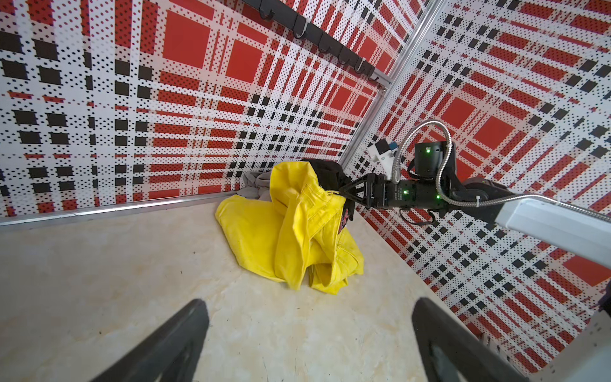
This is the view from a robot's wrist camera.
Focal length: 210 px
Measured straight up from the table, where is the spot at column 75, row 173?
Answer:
Its height is 6.0cm.
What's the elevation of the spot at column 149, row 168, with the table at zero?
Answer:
It's 6.3cm up.
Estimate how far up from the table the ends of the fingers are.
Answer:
The drop is 34.6cm.
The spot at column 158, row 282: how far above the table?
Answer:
It's 0.0cm up.
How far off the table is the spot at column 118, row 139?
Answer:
Its height is 13.5cm.
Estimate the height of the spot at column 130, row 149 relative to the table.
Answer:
Its height is 11.3cm.
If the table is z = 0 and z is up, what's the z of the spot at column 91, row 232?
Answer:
Its height is 0.0cm.
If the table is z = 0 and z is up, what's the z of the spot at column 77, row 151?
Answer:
It's 10.7cm up.
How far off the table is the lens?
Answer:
The camera is at 43.1cm.
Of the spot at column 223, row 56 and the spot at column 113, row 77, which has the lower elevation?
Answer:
It's the spot at column 113, row 77.
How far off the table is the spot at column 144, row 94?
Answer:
It's 23.1cm up.
